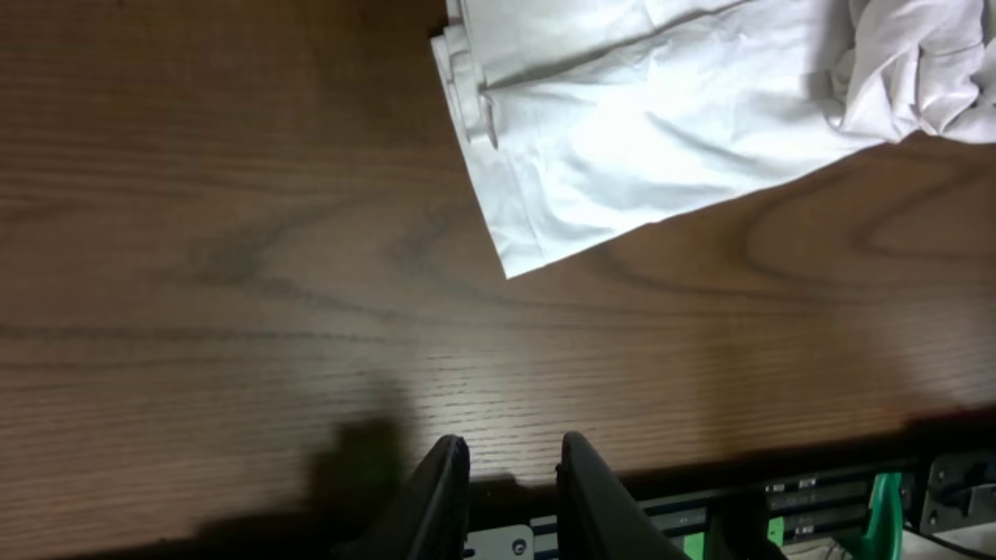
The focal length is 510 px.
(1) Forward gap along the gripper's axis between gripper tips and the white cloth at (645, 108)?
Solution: 21.4 centimeters.
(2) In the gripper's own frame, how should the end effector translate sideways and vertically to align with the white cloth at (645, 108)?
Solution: Right by 7.7 centimeters; up by 3.7 centimeters.
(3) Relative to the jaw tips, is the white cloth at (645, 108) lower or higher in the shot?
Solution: Higher.
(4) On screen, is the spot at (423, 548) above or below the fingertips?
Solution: Below.
